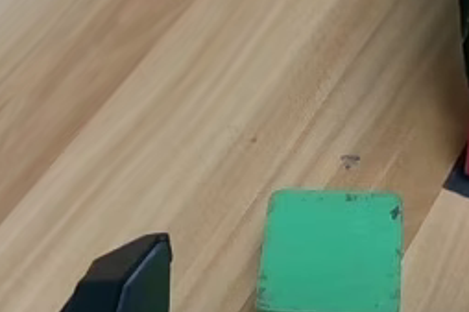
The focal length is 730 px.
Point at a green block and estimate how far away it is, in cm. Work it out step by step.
Location: (329, 285)
Opposite edges: (260, 272), (400, 279)
Apparent span = √((400 - 260)² + (279 - 272)²) = 140 px
Real span ≈ 4.0 cm
Depth = focal length × real span / apparent span = 730 × 4.0 / 140 = 20.9 cm
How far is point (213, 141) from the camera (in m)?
0.279
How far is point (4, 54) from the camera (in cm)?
31.1
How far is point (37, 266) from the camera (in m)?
0.258
